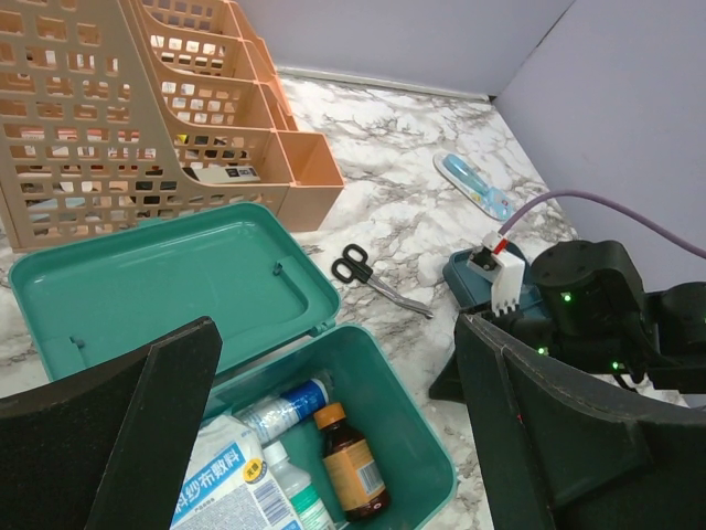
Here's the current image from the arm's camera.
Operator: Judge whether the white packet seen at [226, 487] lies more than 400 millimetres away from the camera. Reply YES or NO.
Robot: NO
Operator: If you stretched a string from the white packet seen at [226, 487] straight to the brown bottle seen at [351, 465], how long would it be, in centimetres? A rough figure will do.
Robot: 12
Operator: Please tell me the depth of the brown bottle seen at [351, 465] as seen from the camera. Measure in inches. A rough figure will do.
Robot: 15
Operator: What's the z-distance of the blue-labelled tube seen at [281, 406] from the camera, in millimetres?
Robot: 394
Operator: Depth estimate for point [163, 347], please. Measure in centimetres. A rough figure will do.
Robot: 11
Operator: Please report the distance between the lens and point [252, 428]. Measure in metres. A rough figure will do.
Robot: 0.34
